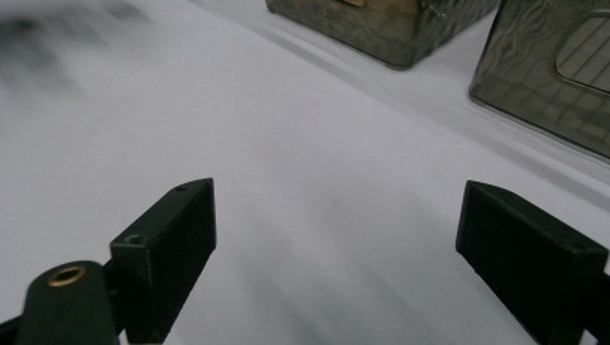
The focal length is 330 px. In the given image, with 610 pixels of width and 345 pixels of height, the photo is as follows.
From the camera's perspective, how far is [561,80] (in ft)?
0.507

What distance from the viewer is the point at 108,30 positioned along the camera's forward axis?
0.284m

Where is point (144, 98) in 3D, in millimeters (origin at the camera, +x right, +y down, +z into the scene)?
(-106, -49, 214)

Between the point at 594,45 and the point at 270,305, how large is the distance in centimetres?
17.4

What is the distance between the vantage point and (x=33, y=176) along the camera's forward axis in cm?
17.5

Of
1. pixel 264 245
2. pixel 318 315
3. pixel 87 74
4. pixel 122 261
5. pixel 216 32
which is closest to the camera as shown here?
pixel 122 261

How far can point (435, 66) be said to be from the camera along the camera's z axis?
0.709 feet

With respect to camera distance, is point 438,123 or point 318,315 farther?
point 438,123

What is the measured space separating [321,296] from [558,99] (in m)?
0.149

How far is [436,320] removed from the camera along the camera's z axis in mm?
113

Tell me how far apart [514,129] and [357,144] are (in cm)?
8.6

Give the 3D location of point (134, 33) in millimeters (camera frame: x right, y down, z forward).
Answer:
(-146, -119, 277)

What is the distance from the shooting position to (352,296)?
4.78 inches

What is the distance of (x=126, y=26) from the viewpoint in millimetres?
287

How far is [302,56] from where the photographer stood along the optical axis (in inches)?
9.17

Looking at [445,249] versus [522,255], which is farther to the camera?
[445,249]

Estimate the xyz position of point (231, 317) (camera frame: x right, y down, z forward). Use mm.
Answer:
(-27, 53, 119)

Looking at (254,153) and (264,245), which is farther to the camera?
(254,153)

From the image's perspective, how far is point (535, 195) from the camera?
0.147 m

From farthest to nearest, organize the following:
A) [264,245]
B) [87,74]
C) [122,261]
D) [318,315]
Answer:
[87,74] → [264,245] → [318,315] → [122,261]

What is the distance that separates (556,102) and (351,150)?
0.104m

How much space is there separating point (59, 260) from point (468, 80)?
0.788ft

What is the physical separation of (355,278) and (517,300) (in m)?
0.059
